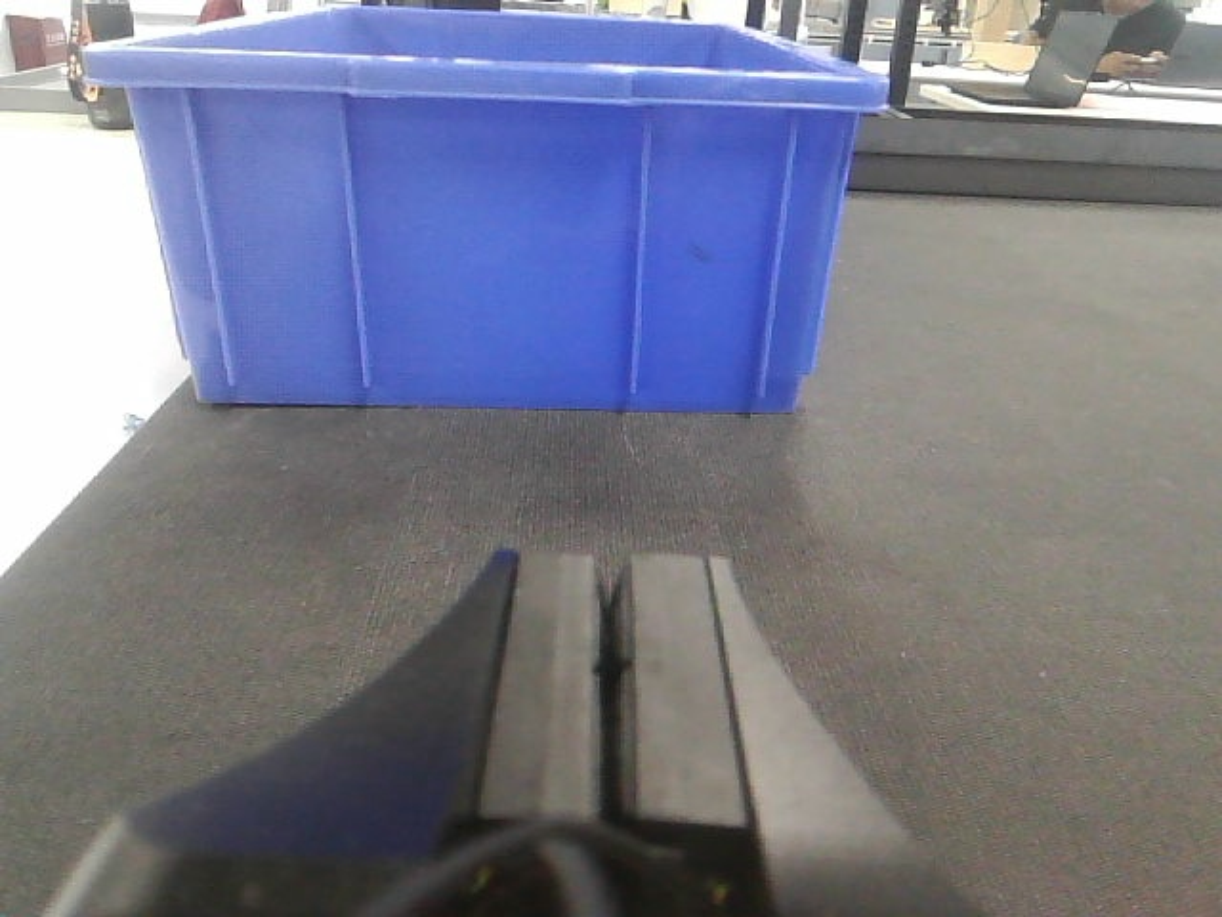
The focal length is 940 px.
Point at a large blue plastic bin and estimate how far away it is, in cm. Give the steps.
Position in the image: (417, 209)
Edge pixels: (152, 202), (838, 214)
Apparent size = √((838 − 152)² + (214 − 202)²) = 686 px
Real size ≈ 31.6 cm
Distance from the camera = focal length × real size / apparent size = 940 × 31.6 / 686 = 43.3 cm
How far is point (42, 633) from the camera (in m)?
0.32
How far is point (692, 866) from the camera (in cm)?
7.0
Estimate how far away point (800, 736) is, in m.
0.08
